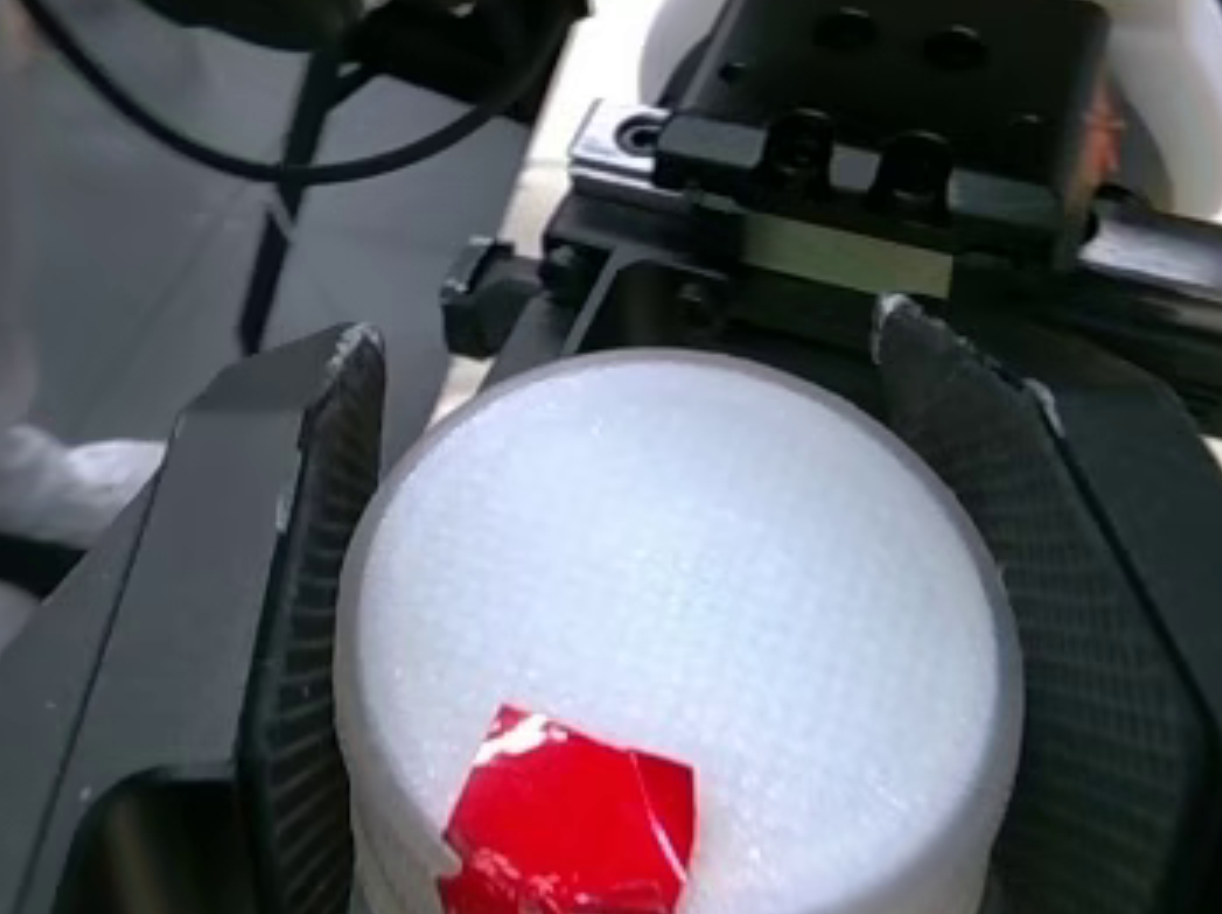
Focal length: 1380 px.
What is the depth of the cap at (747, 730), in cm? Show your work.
Physical span: about 3.5 cm
Edge pixels: (341, 730), (1020, 730)
Span in the image = 1020 - 341 = 679 px
Depth = focal length * physical span / span in the image = 1380 * 3.5 / 679 = 7.1 cm
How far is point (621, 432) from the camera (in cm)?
8.4
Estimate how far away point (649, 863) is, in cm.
6.5
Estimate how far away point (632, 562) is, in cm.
7.7
